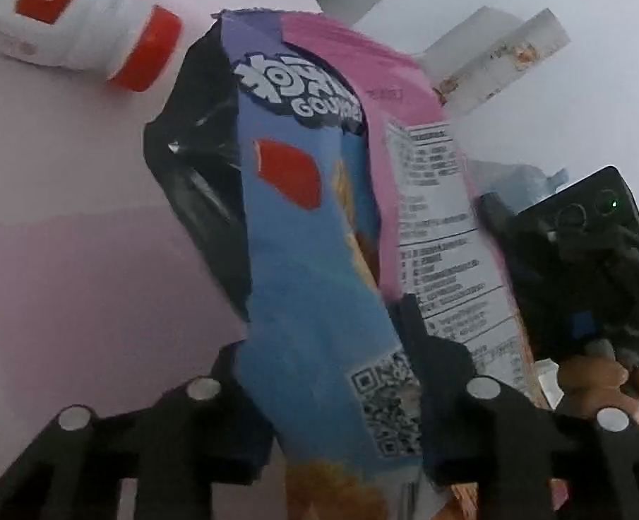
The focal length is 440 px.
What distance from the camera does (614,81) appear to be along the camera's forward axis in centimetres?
133.4

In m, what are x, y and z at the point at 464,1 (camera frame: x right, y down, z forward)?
(0.588, -1.037, 1.466)

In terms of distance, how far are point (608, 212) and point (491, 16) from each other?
1.769 m

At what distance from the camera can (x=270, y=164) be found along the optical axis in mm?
89

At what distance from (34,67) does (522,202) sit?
1655 millimetres

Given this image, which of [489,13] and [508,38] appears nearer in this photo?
[508,38]

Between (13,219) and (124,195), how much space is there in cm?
4.8

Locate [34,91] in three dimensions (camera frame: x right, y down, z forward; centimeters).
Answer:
(-11.8, -6.3, 13.9)

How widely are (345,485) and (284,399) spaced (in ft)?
0.076

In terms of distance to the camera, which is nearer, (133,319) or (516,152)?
(133,319)

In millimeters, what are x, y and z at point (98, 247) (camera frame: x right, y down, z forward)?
(-78, -2, 140)

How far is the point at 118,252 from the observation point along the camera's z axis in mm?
145

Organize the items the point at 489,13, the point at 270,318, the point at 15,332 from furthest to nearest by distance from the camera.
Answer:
the point at 489,13 > the point at 15,332 > the point at 270,318

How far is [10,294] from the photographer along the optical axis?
0.110 m

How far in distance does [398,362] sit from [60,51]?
153 millimetres

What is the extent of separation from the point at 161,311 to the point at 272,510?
0.271ft

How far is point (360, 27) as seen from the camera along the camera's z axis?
1395 millimetres

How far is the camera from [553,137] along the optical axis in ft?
5.063

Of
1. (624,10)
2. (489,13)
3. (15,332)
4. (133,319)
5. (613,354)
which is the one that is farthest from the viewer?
(489,13)

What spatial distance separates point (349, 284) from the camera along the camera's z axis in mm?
89

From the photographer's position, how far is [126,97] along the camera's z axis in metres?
0.175

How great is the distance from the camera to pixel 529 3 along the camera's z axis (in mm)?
1444

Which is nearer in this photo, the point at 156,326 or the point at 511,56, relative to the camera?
the point at 156,326
